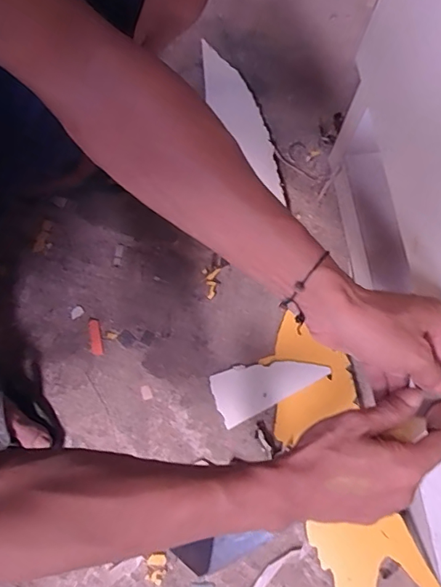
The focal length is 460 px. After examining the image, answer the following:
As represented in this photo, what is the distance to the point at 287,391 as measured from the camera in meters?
0.634

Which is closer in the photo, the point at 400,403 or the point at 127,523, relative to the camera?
the point at 127,523

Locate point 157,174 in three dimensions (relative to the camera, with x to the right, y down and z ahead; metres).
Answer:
(-0.045, -0.085, 0.327)

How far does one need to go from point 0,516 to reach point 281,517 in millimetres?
197

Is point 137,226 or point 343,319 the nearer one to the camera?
point 343,319

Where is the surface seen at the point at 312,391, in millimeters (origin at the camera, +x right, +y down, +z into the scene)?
(128, 135, 633)

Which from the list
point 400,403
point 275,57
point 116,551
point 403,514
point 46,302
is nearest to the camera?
point 116,551

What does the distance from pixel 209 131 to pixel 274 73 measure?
1.814 feet

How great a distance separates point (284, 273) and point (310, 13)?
702 mm

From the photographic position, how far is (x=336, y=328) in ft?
1.114

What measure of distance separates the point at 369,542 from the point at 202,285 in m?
0.399

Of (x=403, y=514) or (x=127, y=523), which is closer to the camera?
(x=127, y=523)

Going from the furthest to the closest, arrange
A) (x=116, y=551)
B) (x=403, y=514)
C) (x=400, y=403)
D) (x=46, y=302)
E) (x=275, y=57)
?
(x=275, y=57), (x=46, y=302), (x=403, y=514), (x=400, y=403), (x=116, y=551)

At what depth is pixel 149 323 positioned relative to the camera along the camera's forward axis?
2.183 ft

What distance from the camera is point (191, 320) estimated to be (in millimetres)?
667

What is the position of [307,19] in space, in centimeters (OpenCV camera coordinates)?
(15.6, -49.5, 82.4)

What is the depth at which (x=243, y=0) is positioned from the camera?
82.9 centimetres

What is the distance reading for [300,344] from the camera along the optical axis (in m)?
0.654

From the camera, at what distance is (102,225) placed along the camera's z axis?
706mm

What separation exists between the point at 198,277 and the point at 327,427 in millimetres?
367

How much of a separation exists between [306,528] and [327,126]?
60.6 cm

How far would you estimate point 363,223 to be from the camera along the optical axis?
0.653 meters

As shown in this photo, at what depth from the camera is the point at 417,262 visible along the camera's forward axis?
1.460 feet
